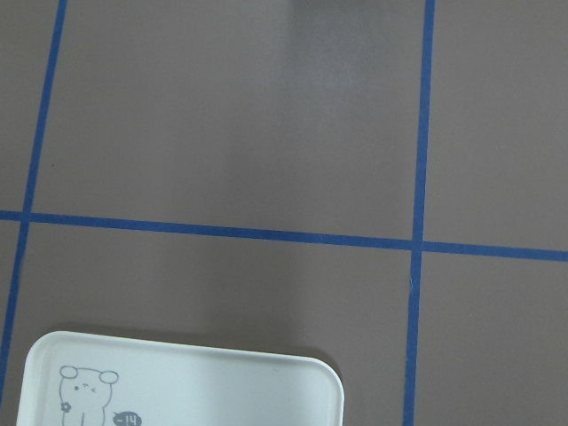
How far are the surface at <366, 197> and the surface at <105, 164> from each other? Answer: 267 mm
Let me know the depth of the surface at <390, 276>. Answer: 393 mm
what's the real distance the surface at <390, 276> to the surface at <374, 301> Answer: 28 mm
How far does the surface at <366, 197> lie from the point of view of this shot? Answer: 402 mm
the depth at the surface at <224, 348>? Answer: 393 mm
